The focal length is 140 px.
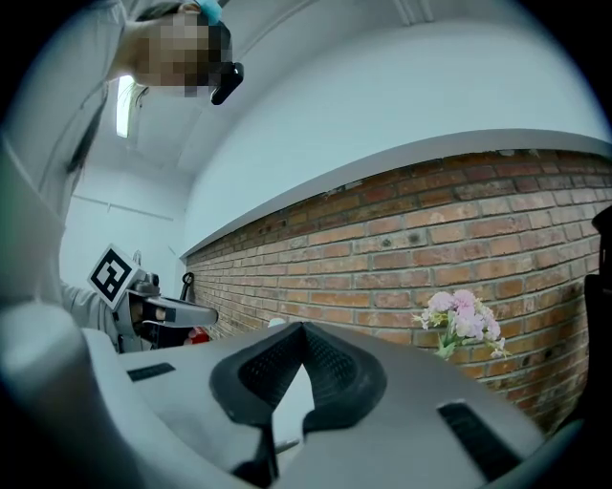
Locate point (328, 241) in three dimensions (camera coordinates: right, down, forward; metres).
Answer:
(0.082, -0.029, 0.543)

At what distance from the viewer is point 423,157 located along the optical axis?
31.7 cm

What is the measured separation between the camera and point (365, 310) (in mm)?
420

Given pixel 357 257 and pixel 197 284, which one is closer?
pixel 357 257

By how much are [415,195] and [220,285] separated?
133.1 centimetres

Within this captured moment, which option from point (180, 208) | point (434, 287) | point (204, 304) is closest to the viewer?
point (434, 287)

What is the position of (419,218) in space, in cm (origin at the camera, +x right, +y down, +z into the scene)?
(33.7, -9.2, 36.6)

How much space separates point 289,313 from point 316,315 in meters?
0.142

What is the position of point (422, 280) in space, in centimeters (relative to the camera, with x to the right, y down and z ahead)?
(32.4, 8.8, 33.9)

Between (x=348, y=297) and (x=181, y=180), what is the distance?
337.0 cm

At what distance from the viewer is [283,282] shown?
64.6 cm

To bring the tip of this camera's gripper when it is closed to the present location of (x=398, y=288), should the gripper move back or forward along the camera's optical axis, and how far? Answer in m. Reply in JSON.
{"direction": "forward", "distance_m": 0.269}

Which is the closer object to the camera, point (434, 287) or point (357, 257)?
point (434, 287)

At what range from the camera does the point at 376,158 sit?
0.352 meters

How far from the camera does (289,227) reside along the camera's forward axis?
2.227ft

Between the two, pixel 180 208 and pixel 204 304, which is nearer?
pixel 204 304

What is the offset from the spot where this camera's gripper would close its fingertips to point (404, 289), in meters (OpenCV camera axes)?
(0.290, 0.065, 0.258)

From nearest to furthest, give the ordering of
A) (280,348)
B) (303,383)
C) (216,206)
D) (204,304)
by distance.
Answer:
1. (280,348)
2. (303,383)
3. (216,206)
4. (204,304)

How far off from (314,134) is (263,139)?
1.449 ft

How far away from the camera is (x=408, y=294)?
1.164ft

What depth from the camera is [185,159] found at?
1.749 meters

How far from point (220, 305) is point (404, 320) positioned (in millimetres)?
1218

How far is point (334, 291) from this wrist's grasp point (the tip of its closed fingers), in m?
0.415

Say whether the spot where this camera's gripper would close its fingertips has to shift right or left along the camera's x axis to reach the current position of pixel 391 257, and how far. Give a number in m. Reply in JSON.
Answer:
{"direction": "right", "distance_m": 0.264}

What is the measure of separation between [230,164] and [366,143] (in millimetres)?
1089

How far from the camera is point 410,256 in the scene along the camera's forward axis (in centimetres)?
36.9

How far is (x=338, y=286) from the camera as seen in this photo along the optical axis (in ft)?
1.604
